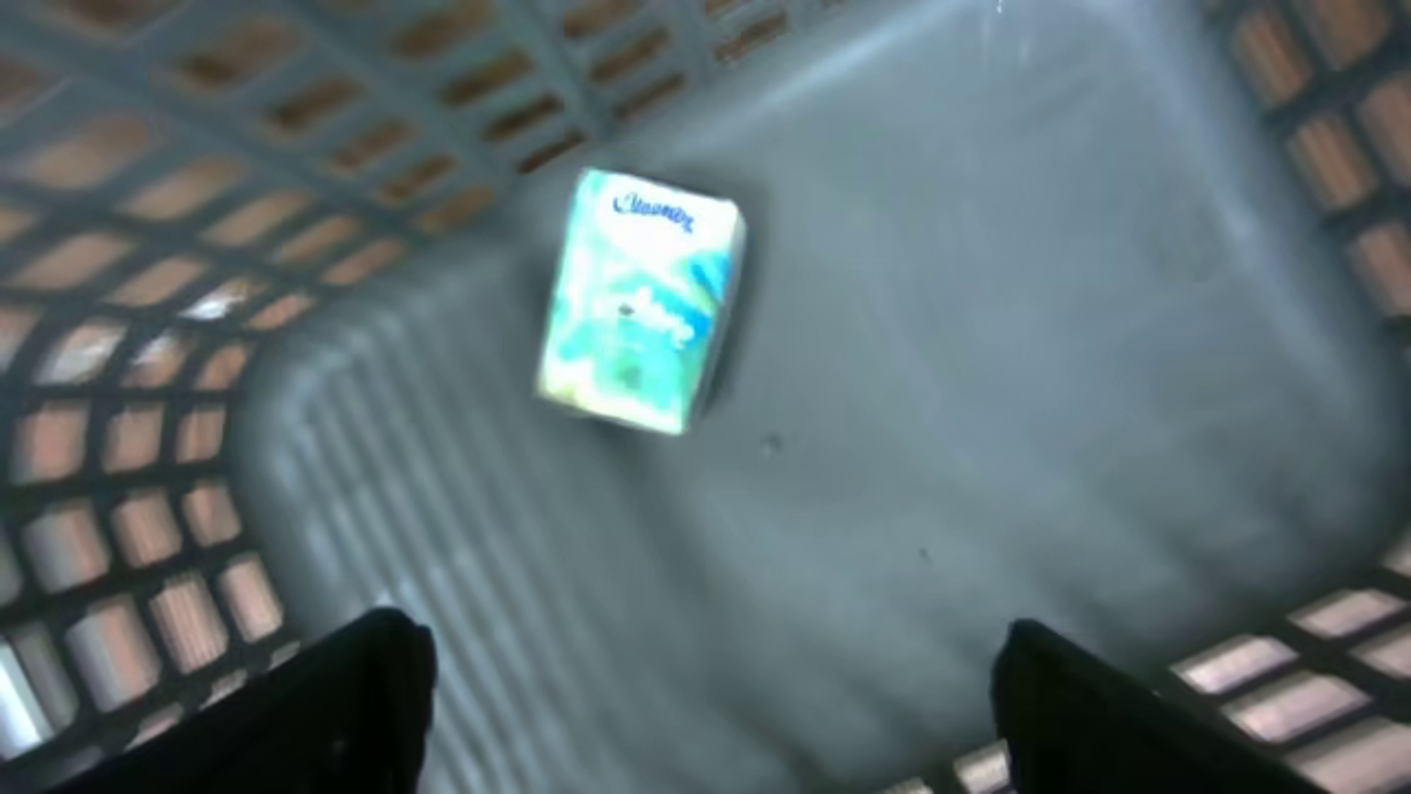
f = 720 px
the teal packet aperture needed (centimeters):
5
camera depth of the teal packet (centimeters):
22
